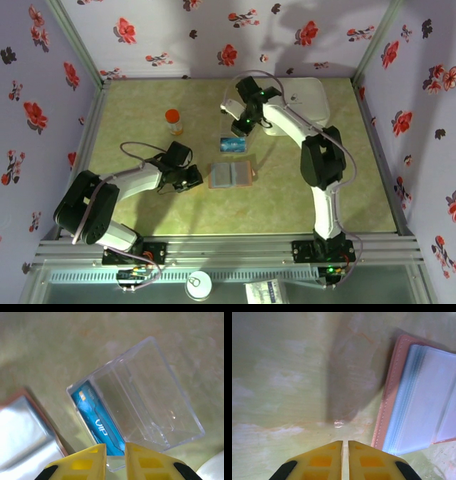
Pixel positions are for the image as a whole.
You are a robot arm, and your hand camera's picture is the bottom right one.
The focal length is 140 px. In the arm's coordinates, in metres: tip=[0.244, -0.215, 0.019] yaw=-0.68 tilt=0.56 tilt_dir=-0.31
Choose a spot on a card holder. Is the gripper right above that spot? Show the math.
Card holder: pixel (421, 403)
Going straight down, the gripper lands at: (340, 433)
Offset right in the image ≈ 0.070 m
Offset up in the image ≈ 0.015 m
Image right, in the arm's axes = (cos(yaw), sin(yaw)) = (cos(-0.68), sin(-0.68)) = (0.778, -0.629)
Image up, in the arm's axes = (-sin(yaw), cos(yaw)) = (0.629, 0.778)
Move = offset right × image right + offset up × image up = 0.070 × (0.778, -0.629) + 0.015 × (0.629, 0.778) = (0.064, -0.032) m
Goal = tip + move = (0.244, -0.215) + (0.064, -0.032) = (0.308, -0.247) m
Length of the move = √(0.064² + (-0.032)²) = 0.072 m
Lined up (within 0.02 m)? 0.072 ≥ 0.02, so no
